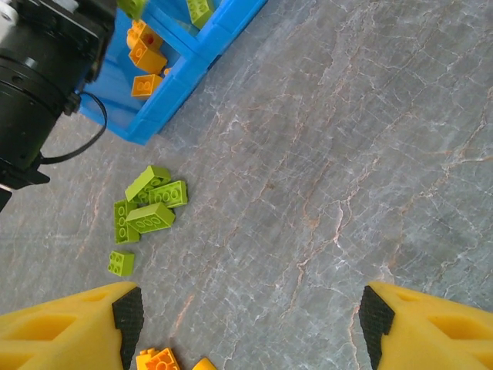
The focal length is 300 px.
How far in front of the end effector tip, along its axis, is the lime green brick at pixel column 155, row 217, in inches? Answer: 10.6 inches
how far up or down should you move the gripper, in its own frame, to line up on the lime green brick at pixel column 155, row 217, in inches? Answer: 5.7 inches down
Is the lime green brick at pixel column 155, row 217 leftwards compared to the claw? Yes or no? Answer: yes
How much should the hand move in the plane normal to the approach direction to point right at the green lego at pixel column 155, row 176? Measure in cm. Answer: 12.9 centimetres left, 9.9 centimetres down
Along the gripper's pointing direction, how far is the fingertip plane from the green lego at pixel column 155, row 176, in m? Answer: 0.302 metres
